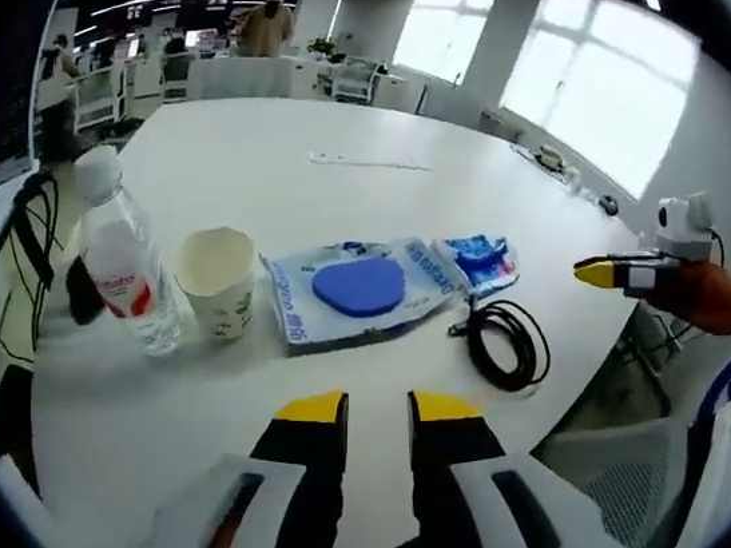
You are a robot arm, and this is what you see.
**Using depth, how far is the point at x=312, y=302 from the point at x=286, y=302, in centimeters? Roughly is fine.**
3 centimeters

**Depth-wise, which is further back, the point at x=560, y=182 or the point at x=370, y=280?**
the point at x=560, y=182

**is the point at x=286, y=302 more distant from the lens than the point at x=396, y=182**
no

**Not the pixel distance, the real one: how far is the point at x=560, y=182 from the point at x=445, y=400, in centimeters? Roughly is fine.**
153 centimeters

**Work out which of the point at x=312, y=302 and the point at x=445, y=400 is closer to the camera.**
the point at x=445, y=400

**Camera distance of the point at x=489, y=376, in centimeters? Roughly is fine.**
27 centimeters

